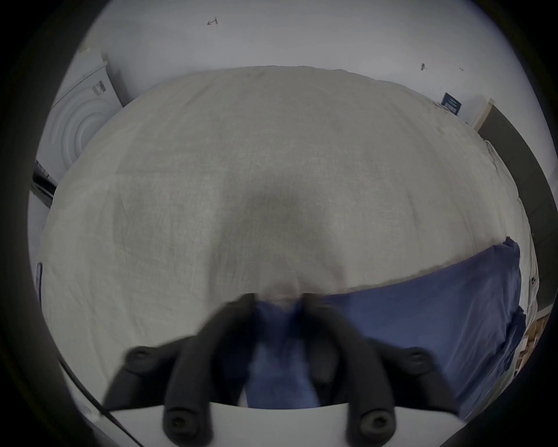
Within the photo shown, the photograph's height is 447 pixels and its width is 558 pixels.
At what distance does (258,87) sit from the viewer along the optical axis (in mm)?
288

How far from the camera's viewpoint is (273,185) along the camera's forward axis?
0.154 metres

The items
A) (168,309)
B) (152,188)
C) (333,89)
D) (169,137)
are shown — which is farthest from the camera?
(333,89)

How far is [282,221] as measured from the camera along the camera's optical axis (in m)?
0.138

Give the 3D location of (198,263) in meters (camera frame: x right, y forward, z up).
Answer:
(-0.066, 0.122, -0.032)

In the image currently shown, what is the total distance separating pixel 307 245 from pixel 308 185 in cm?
6.0

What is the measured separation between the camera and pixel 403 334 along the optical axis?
0.098 metres

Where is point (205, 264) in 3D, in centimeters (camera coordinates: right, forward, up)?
(-6.0, 12.2, -3.3)

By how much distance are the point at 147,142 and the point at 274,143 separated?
0.225 meters

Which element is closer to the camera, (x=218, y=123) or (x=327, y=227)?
(x=327, y=227)

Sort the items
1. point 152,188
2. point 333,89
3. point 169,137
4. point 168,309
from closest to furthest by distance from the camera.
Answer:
point 168,309 < point 152,188 < point 169,137 < point 333,89

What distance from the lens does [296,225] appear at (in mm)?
137

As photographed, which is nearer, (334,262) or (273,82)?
(334,262)

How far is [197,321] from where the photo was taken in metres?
0.103

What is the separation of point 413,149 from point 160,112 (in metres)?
0.521

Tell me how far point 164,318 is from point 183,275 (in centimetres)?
4.4

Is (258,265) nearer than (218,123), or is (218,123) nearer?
(258,265)

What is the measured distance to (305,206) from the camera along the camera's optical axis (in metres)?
0.144

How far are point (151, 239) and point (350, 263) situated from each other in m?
0.183

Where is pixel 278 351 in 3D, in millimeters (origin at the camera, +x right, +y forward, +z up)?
(-1, 96, -92)

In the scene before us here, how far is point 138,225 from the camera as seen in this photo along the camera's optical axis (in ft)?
0.441

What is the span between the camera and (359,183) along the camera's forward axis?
0.157 m

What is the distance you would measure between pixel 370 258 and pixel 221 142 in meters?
0.208
